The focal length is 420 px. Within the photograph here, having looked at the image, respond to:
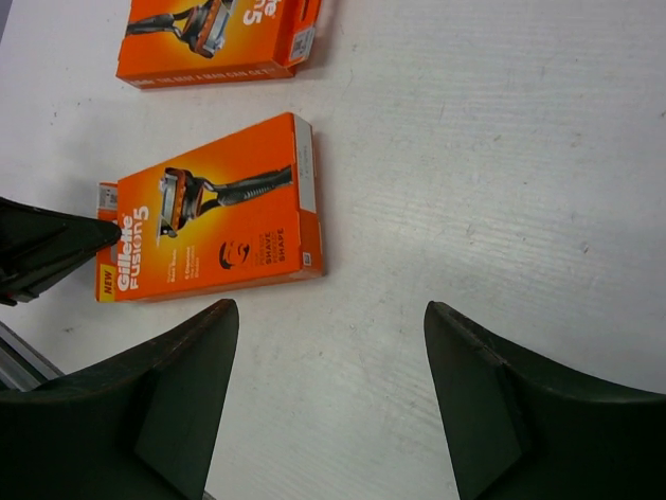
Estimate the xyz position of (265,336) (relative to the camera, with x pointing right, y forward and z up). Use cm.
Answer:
(-4.5, 27.5, -5.7)

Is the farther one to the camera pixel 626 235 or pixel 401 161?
pixel 401 161

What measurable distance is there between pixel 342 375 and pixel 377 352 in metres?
0.026

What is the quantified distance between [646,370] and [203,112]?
1.075ft

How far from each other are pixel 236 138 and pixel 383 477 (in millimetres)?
224

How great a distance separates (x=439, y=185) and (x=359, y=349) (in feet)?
0.340

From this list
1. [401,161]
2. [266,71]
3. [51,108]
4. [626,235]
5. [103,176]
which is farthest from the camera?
[51,108]

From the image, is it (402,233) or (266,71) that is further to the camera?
(266,71)

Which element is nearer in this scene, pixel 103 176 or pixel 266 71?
pixel 266 71

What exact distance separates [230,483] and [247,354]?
0.279 feet

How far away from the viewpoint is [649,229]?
184 mm

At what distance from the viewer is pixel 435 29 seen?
0.808 ft

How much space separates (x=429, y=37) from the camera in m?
0.247

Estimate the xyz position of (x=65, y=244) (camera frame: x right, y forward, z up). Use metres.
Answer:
(-0.202, 0.311, 0.004)

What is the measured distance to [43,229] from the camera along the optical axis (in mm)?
308

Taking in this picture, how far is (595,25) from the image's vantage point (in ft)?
0.673

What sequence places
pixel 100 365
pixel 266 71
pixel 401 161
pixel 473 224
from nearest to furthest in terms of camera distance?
pixel 100 365
pixel 473 224
pixel 401 161
pixel 266 71

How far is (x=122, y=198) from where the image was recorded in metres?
0.328

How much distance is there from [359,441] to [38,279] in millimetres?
262

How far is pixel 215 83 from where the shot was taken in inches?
13.03

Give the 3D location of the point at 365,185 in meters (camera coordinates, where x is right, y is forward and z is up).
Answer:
(0.020, 0.255, 0.039)

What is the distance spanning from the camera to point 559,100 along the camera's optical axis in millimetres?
209

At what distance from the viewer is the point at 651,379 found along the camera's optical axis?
17.6 centimetres
